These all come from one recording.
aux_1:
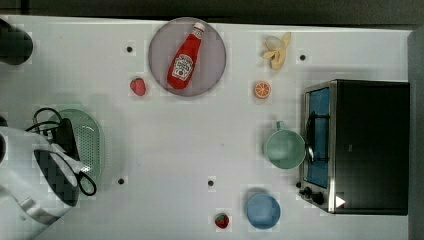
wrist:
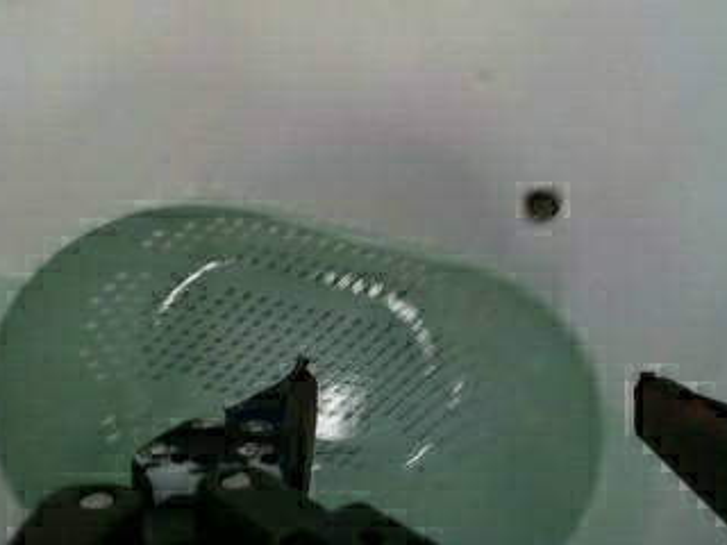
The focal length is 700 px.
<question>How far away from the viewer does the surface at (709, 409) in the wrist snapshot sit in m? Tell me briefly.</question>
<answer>Around 0.146m.</answer>
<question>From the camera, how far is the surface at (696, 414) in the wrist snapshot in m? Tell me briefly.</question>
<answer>It's roughly 0.149m from the lens.</answer>
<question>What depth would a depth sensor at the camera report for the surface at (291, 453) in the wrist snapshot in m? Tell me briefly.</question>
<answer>0.118m, roughly.</answer>
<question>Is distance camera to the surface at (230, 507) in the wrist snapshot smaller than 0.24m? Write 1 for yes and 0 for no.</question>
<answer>1</answer>
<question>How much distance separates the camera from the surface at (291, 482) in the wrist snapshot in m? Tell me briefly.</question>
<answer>The camera is 0.117m from the surface at (291, 482) in the wrist snapshot.</answer>
